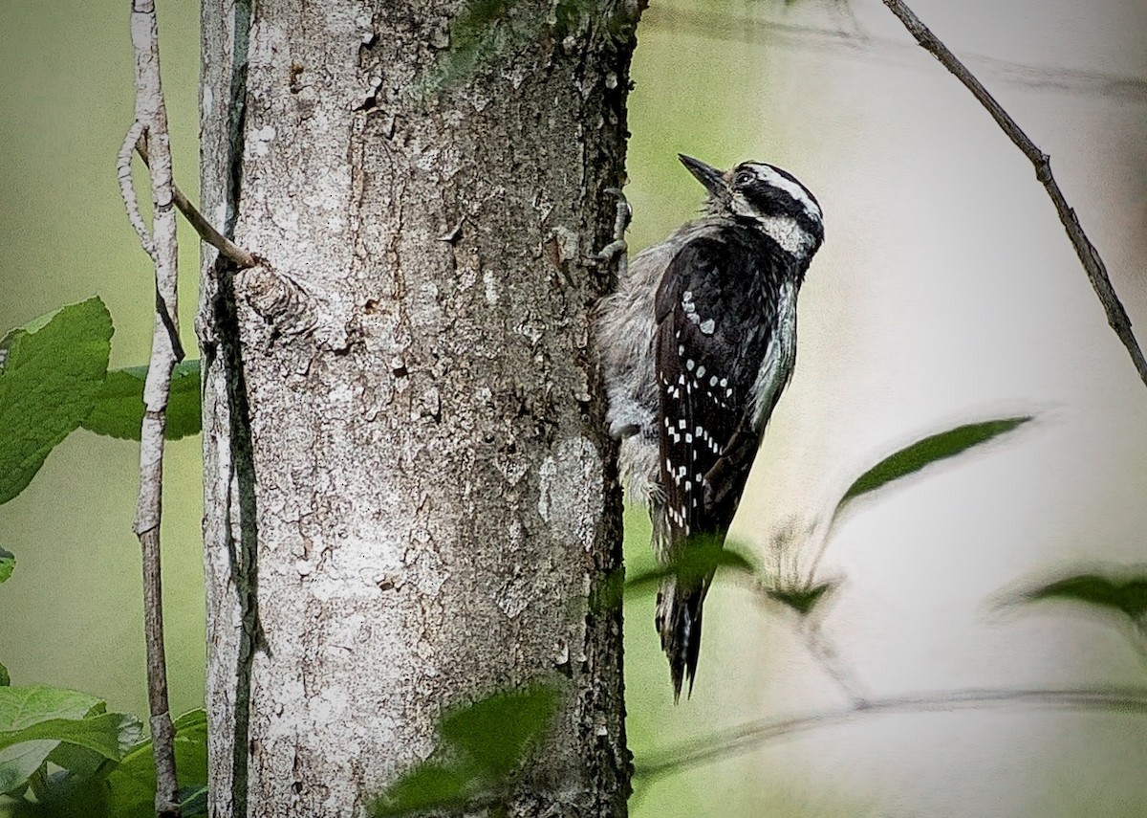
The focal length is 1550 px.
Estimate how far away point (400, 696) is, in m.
0.545
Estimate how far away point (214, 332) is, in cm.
56.6
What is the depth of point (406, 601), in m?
0.546
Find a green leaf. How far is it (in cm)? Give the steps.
Pixel: (928, 453)
Edges: (836, 504), (1028, 415)
Size in the image = √((1028 − 836)² + (504 − 415)²) = 212 px
True size ≈ 6.0 cm
Depth = focal length × true size / size in the image = 1550 × 6.0 / 212 = 43.9 cm
